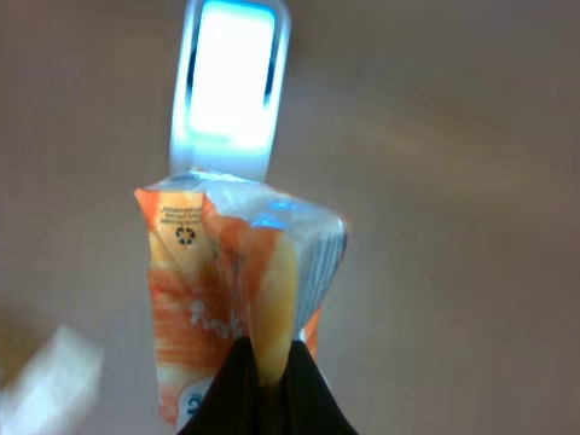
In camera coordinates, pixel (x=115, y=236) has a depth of 14.2 in.
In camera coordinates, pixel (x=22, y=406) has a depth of 11.3 in.
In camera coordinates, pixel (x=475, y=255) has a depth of 16.6 in.
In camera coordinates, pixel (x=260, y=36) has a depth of 13.7 in.
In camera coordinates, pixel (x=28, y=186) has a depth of 14.2 in.
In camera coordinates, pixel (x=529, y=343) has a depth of 15.8 in.
